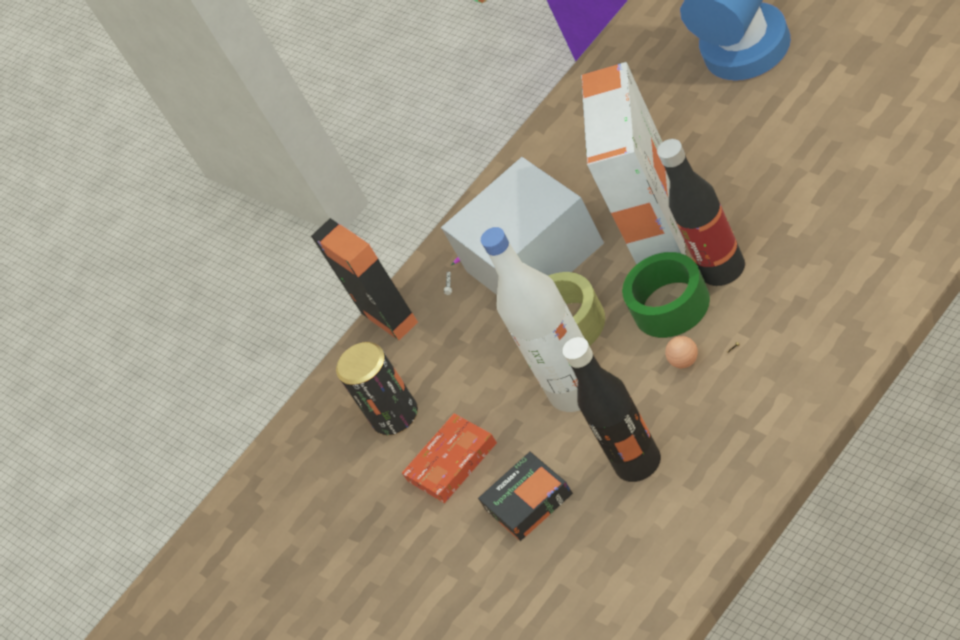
(1) I'd like the distance from the camera to the box at (528, 222). Tell me briefly.
Solution: 285 centimeters or so.
(2) How far away does the spot at (725, 473) sit from the point where this was shot? Tell me briefly.
Solution: Estimated at 260 centimeters.
(3) How far are the ball at (681, 352) and the spot at (811, 548) from each other? Tell me briefly.
Solution: Estimated: 93 centimeters.
